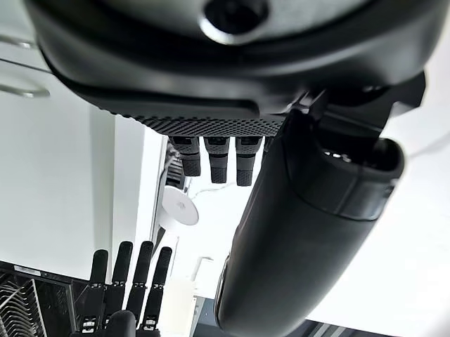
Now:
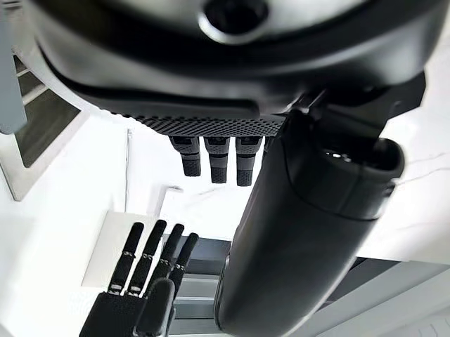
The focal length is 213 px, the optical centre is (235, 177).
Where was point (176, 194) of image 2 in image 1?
[209, 264]
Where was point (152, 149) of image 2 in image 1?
[195, 228]
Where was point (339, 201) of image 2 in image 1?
on the gripper
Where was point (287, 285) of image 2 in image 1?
on the gripper
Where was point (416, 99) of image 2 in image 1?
on the gripper
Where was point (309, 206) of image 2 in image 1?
on the gripper
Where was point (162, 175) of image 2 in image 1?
[200, 248]
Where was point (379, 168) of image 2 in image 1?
on the gripper
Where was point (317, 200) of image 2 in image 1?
on the gripper
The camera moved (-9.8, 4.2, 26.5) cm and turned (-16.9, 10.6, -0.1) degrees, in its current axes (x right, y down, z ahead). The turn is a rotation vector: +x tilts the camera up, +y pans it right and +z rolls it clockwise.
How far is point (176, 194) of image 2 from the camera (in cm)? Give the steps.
Same point in image 1: (209, 264)
Lens distortion: small
Corrected for the turn = (209, 264) rotated by (16.9, -10.6, 0.1) degrees = (171, 199)
Shift in x = 171 - 176 = -5 px, too small to triangulate
Estimated depth ≈ 88.3 cm
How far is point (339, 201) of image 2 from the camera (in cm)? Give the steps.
Same point in image 1: it moves with the camera, so can't triangulate
Estimated depth ≈ 5.5 cm
